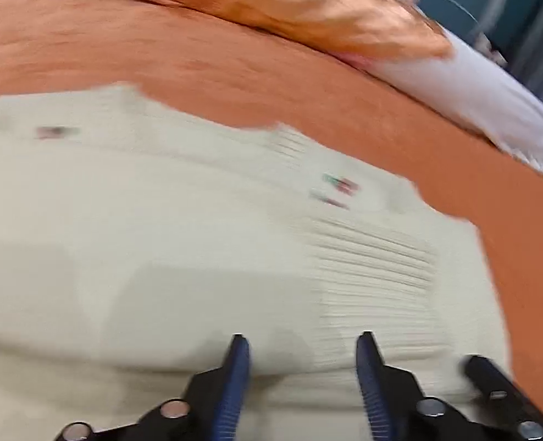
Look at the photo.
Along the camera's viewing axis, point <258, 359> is 5.7 in out.
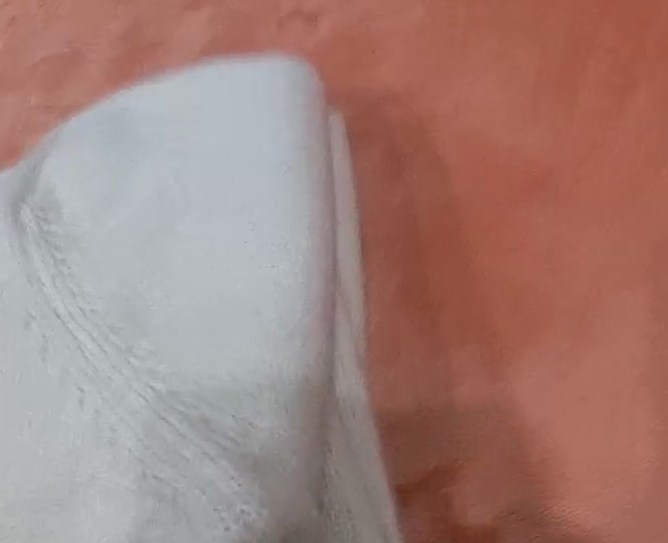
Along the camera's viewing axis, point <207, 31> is 13.3 in out.
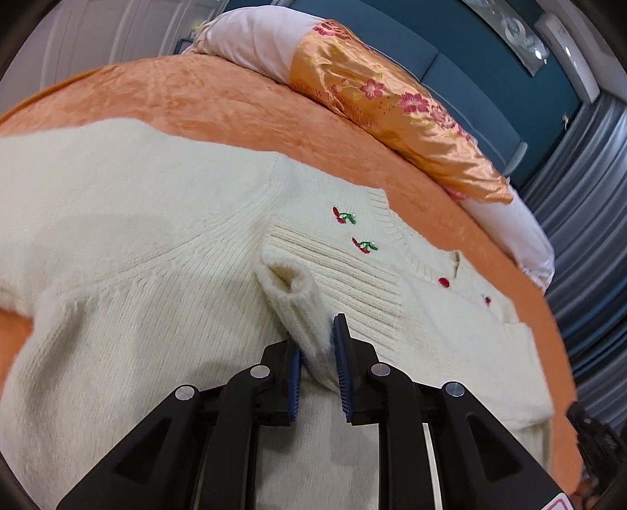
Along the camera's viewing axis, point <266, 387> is 2.7 in out.
